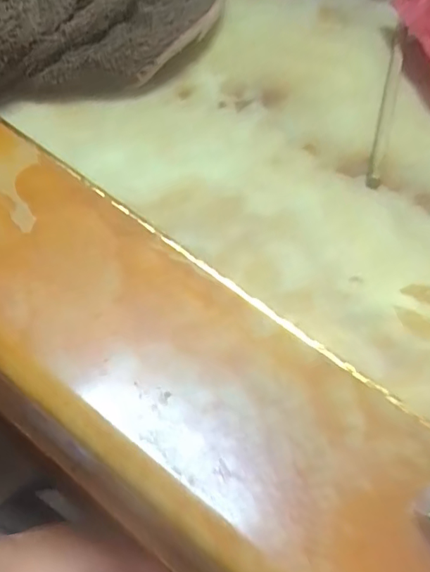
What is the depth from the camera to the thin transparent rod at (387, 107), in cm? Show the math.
Opposite edges: (402, 29), (371, 189)
True size parallel to the image plane: about 9.7 cm
Apparent size = sqrt((402 - 371)^2 + (189 - 29)^2) = 163 px
Focal length: about 510 px
Depth = focal length * true size / apparent size = 510 * 9.7 / 163 = 30.3 cm
